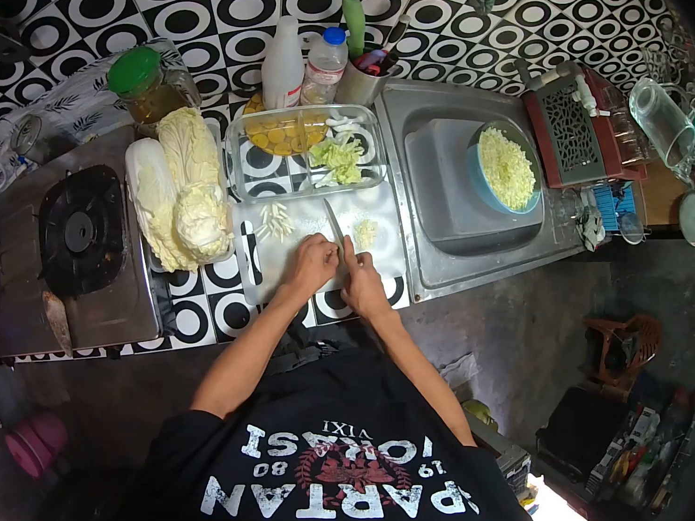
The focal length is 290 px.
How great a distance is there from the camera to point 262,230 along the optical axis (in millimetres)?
523

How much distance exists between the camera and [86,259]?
334 mm

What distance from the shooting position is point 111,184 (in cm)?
34.0

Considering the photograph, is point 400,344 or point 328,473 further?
point 400,344

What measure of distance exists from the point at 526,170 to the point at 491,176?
0.410ft

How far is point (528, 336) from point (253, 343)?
193.8cm

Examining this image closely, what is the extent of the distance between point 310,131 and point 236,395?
1.605ft

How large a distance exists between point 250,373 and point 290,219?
291 mm

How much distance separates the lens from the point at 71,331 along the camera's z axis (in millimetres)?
339

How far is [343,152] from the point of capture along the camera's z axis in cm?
52.1

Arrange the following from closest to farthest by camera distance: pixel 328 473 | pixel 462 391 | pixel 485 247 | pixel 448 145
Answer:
pixel 328 473, pixel 448 145, pixel 485 247, pixel 462 391

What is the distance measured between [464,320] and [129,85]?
67.40 inches

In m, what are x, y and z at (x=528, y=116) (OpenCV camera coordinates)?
(0.572, -0.441, 0.684)

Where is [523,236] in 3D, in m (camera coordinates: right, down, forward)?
(0.533, -0.075, 0.752)

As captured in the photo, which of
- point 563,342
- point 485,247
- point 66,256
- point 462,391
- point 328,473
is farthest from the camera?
point 563,342

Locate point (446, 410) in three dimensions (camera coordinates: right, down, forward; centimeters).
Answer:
(14.0, 20.2, 34.0)

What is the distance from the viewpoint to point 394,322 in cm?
46.2

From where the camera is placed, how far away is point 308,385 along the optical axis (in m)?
0.369

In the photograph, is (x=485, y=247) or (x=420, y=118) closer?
(x=420, y=118)

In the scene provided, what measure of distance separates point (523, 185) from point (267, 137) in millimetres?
561

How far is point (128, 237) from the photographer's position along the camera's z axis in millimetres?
361

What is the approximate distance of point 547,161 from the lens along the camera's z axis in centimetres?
66.5
